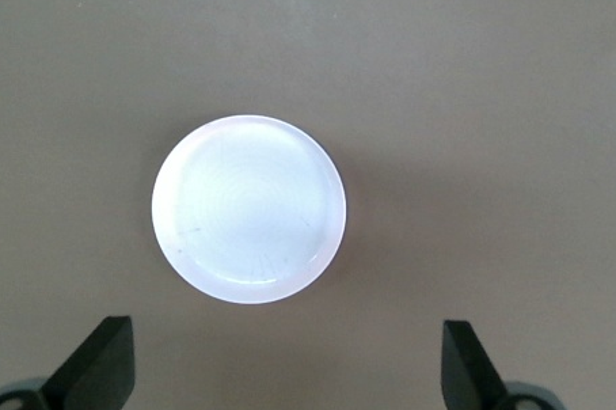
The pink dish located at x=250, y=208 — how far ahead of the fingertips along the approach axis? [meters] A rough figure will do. 0.35 m
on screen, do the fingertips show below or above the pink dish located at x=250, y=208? below
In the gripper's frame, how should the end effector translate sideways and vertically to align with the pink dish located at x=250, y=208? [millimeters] 61 mm to the left, then 46 mm down
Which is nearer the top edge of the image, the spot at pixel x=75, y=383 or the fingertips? the fingertips
